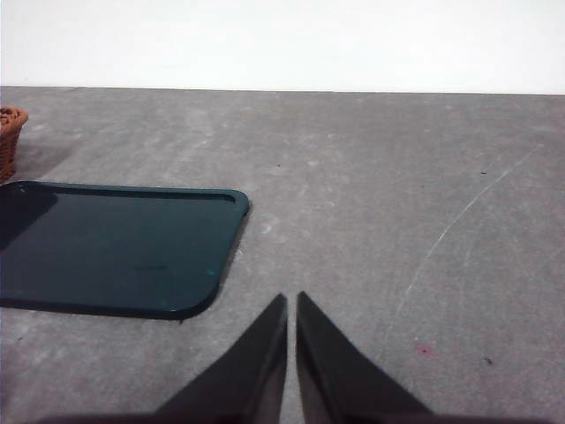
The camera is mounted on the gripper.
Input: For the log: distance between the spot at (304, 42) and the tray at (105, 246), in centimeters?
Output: approximately 48.2 centimeters
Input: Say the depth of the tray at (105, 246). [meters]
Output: approximately 0.335 meters
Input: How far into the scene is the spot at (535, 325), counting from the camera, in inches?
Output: approximately 10.2 inches
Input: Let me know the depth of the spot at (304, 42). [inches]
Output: approximately 26.0 inches
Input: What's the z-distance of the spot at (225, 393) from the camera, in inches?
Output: approximately 2.8 inches
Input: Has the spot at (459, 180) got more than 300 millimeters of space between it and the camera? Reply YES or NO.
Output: YES
